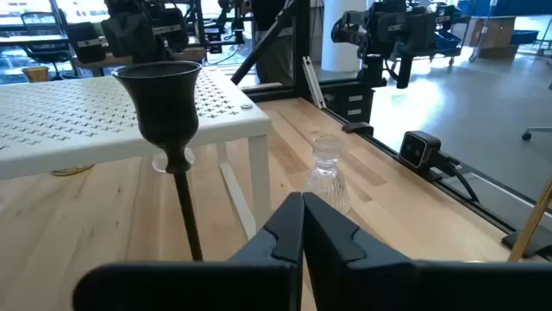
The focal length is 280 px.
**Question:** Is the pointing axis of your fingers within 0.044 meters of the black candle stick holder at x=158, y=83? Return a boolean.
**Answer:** False

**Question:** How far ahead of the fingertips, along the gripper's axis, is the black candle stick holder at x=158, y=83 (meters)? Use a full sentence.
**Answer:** The approach depth from the fingertips to the black candle stick holder at x=158, y=83 is about 0.012 meters.

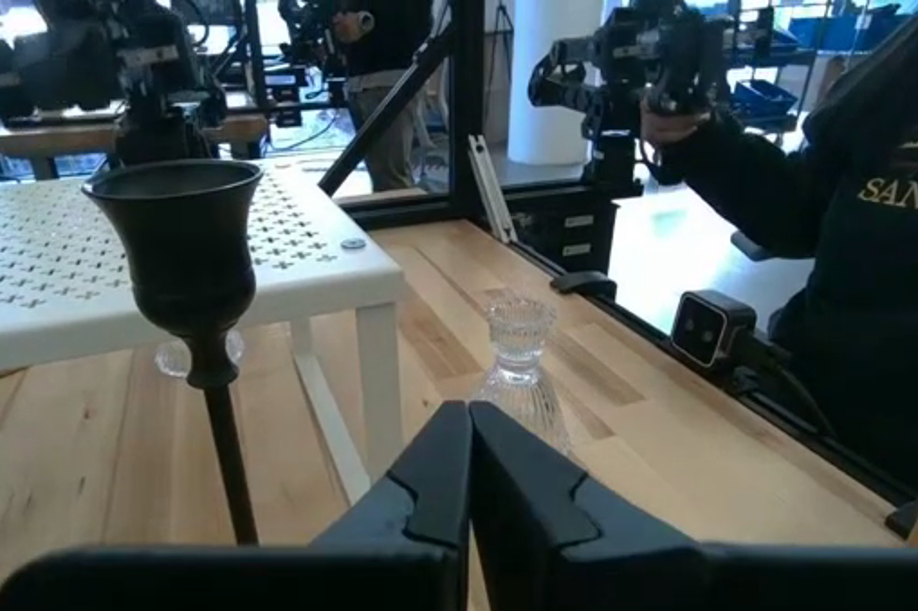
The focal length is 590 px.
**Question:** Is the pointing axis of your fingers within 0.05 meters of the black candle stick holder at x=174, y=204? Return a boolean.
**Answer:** False

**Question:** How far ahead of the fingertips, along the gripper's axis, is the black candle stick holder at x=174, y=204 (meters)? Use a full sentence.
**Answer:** The approach depth from the fingertips to the black candle stick holder at x=174, y=204 is about 0.012 meters.

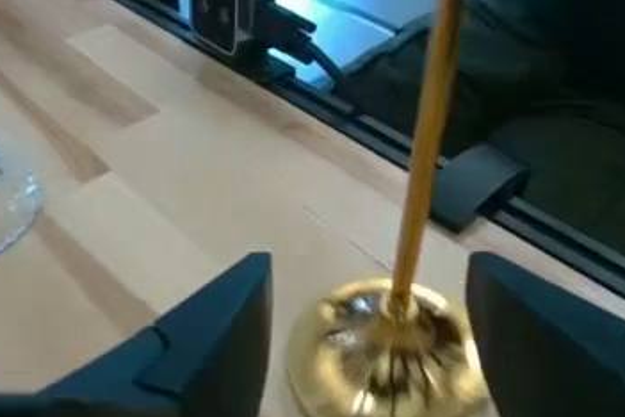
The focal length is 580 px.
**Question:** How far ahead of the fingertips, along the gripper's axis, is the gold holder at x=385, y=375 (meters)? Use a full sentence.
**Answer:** The approach depth from the fingertips to the gold holder at x=385, y=375 is about 0.059 meters.

